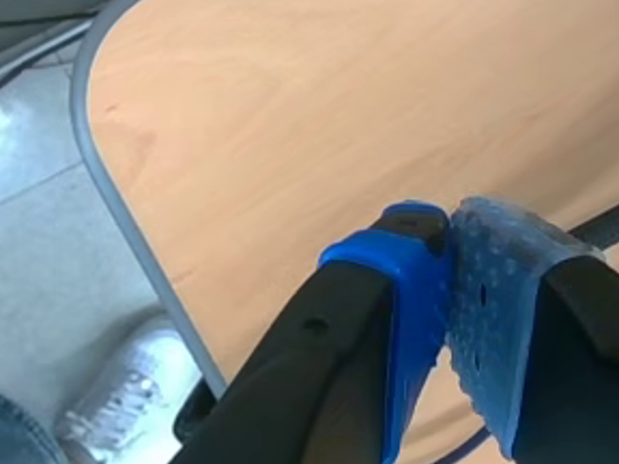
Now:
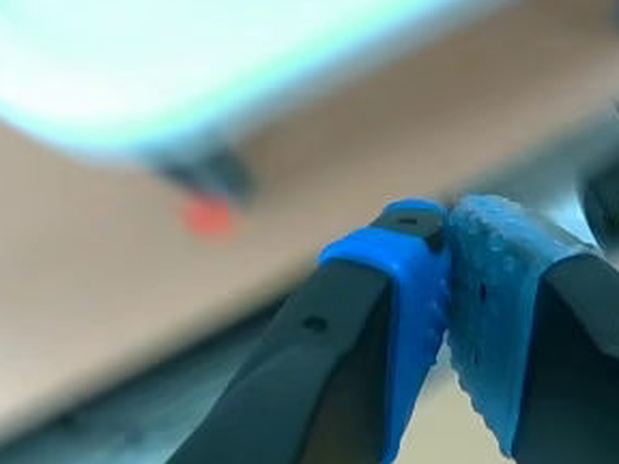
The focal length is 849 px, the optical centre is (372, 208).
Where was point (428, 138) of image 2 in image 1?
out of view
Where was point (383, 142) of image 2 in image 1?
out of view
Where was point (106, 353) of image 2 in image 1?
out of view
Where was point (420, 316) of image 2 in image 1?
on the gripper
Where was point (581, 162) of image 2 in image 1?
out of view
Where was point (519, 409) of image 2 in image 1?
on the gripper
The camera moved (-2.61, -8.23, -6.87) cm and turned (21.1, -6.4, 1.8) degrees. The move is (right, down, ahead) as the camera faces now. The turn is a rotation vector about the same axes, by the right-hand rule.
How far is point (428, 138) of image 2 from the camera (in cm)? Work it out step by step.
Match in image 1: out of view, so can't triangulate
Depth by eye: about 45.8 cm
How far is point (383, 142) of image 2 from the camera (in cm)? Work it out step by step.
Match in image 1: out of view, so can't triangulate
Depth by eye: about 45.7 cm
